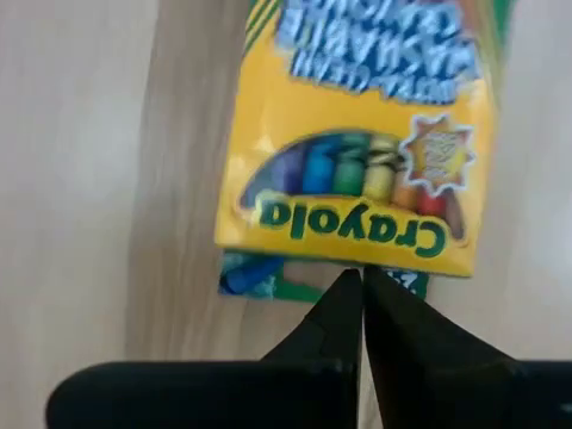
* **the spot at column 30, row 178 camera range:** 12.4 cm
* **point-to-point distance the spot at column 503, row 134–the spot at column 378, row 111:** 6.4 cm
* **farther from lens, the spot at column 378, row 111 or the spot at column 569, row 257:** the spot at column 569, row 257
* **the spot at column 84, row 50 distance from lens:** 12.2 cm
